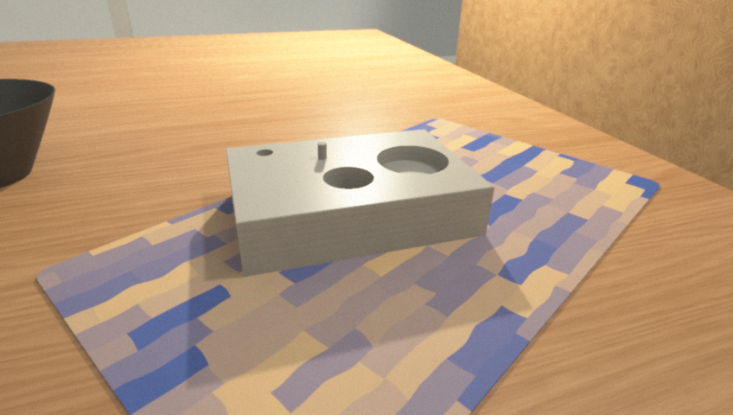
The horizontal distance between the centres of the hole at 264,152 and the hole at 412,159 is 3.9in.
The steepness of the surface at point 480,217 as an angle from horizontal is 90 degrees.
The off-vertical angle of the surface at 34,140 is 30 degrees.
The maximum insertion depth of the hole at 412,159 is 0.4in.
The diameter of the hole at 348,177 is 1.2in.
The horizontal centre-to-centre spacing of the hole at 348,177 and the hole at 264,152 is 2.7in.
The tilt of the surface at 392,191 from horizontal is 0 degrees.
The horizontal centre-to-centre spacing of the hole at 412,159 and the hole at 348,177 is 2.0in.
